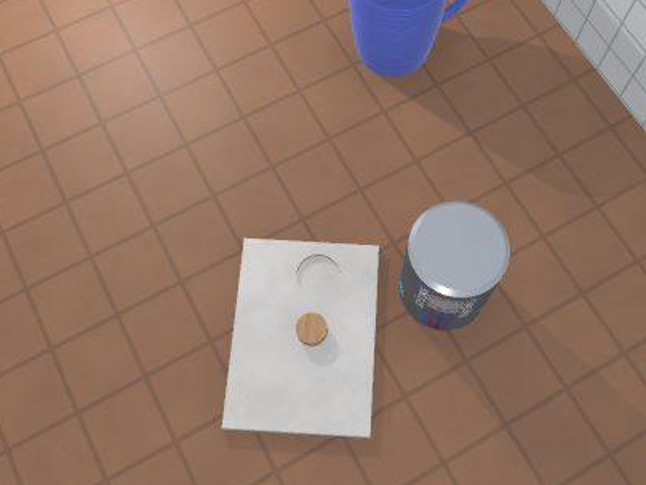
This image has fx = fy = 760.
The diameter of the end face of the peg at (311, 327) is 0.026 meters.
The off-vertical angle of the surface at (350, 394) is 90°.
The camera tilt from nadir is 20°.
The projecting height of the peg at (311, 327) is 0.011 meters.
